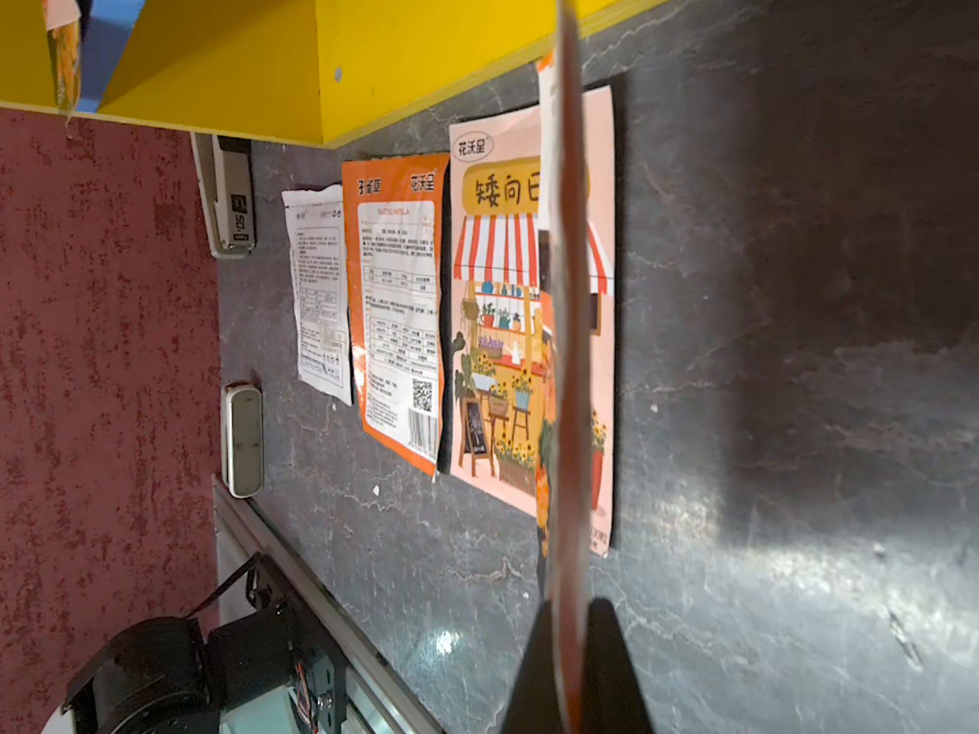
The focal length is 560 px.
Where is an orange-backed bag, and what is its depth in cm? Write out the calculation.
Location: (393, 187)
Opposite edges: (388, 445), (396, 158)
Apparent span = √((396 - 388)² + (445 - 158)²) = 287 px
Physical span ≈ 16.9 cm
Depth = focal length · physical span / apparent span = 560 · 16.9 / 287 = 33.0 cm
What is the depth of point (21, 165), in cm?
57.4
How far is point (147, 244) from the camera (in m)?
0.656
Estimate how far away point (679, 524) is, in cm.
20.4
